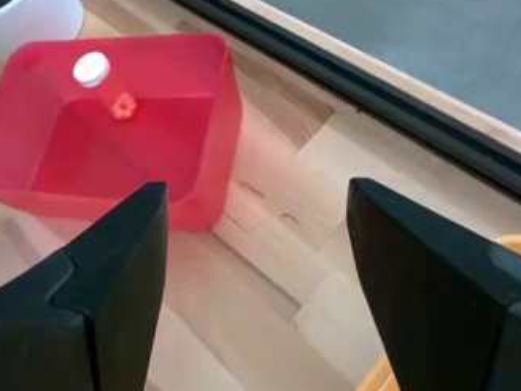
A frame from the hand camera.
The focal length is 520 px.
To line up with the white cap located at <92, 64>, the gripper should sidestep left.
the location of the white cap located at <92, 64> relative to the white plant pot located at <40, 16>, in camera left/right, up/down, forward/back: 65 millimeters right, 50 millimeters down and 77 millimeters back
